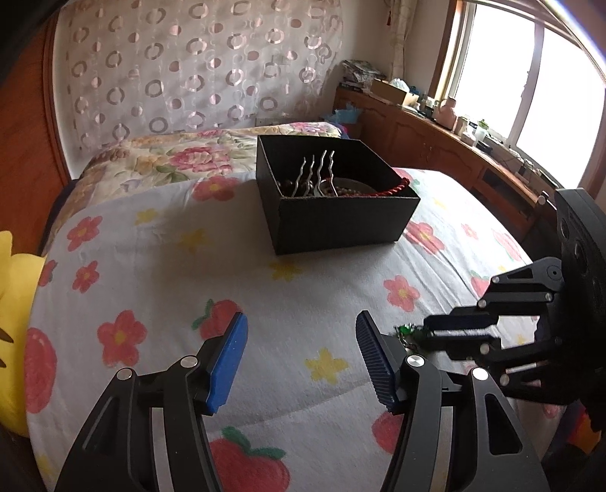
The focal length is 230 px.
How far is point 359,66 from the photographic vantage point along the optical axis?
4.962ft

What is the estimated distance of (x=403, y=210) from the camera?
0.613 feet

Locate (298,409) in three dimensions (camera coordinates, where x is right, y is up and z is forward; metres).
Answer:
(-0.002, -0.087, 0.114)

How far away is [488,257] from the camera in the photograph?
239mm

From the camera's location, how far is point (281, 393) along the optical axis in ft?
0.390

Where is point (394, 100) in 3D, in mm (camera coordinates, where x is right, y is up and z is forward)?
(675, 1159, 1331)

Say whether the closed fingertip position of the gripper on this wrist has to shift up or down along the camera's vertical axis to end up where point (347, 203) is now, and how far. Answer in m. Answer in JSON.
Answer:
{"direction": "up", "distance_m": 0.074}

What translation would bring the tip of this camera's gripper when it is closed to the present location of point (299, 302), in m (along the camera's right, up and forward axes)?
(-0.002, 0.003, 0.033)

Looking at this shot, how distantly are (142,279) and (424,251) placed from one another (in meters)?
0.265

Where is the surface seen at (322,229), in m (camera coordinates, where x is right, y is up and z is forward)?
(0.016, 0.022, 0.178)

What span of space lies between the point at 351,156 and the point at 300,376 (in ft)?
0.791

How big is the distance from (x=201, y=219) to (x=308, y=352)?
0.154 metres

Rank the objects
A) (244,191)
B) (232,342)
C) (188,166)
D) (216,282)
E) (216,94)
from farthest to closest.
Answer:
(216,94) → (188,166) → (244,191) → (216,282) → (232,342)

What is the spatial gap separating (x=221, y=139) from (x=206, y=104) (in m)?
0.844

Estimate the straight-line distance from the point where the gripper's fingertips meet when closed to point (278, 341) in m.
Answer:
0.026

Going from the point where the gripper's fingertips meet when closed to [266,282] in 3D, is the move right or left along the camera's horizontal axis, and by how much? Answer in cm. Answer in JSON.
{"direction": "left", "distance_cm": 2.6}

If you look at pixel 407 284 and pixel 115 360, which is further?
pixel 407 284

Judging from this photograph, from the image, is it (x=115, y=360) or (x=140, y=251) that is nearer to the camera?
(x=115, y=360)

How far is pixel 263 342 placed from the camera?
139 millimetres

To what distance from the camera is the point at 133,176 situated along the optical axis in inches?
26.48

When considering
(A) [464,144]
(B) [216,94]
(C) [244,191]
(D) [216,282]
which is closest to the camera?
(D) [216,282]

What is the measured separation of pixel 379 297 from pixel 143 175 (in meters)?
0.914

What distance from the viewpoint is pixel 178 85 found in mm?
1194

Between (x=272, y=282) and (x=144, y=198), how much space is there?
186mm

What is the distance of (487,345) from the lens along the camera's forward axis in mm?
109

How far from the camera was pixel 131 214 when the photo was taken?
19.7cm

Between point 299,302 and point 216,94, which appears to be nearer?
point 299,302
